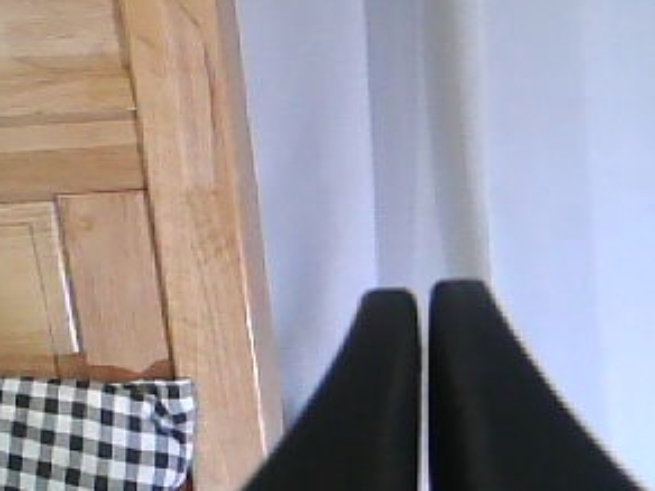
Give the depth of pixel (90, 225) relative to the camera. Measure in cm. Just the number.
80.0

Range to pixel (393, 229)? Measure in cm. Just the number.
90.7

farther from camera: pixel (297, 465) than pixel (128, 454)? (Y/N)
N

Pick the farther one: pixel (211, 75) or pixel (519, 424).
pixel (211, 75)

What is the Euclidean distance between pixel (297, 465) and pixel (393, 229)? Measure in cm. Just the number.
82.3

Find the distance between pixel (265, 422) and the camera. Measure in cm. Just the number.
85.5

